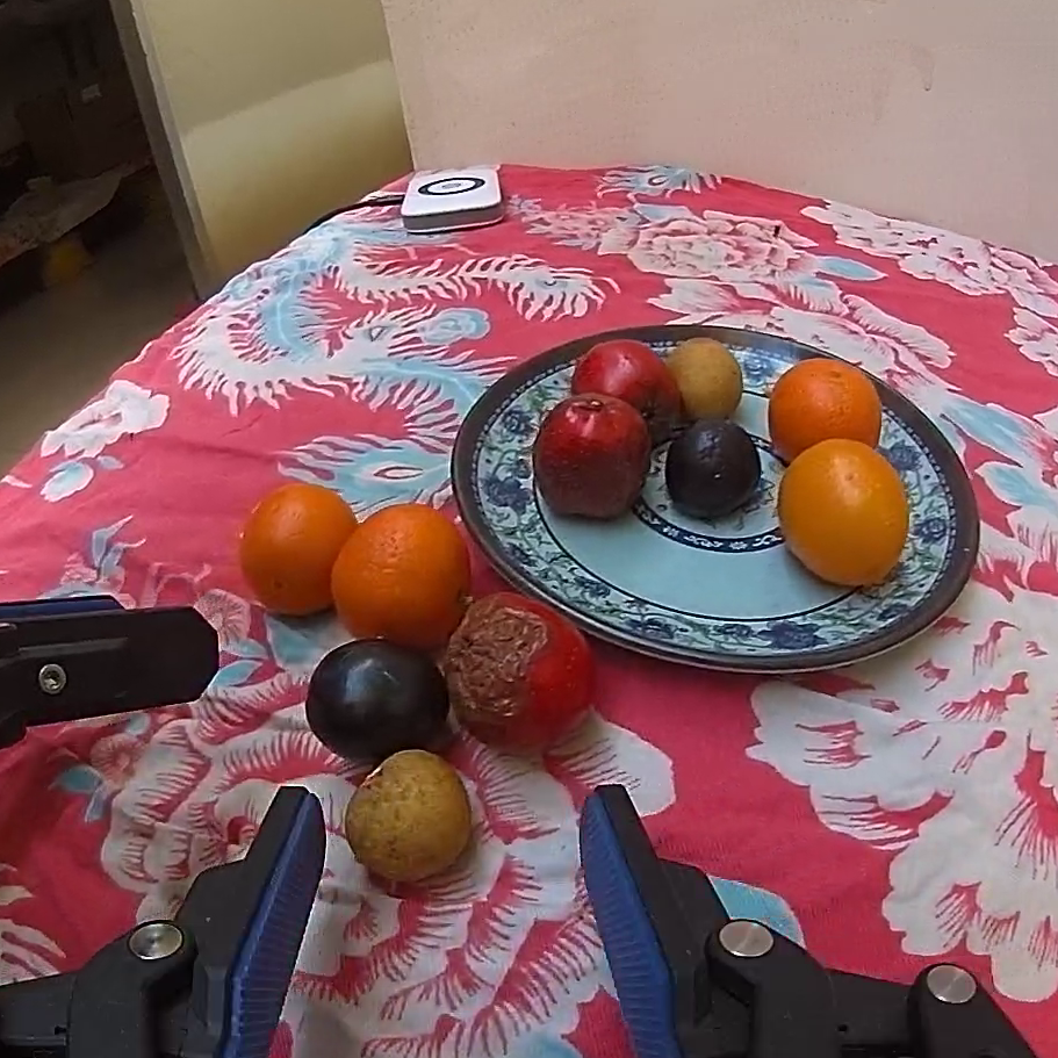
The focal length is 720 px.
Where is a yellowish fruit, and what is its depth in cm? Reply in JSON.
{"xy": [411, 817], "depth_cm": 12.1}
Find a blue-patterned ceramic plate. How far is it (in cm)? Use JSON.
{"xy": [657, 581], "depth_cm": 17.0}
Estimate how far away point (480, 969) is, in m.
0.118
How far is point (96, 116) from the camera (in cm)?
214.4
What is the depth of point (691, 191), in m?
0.386
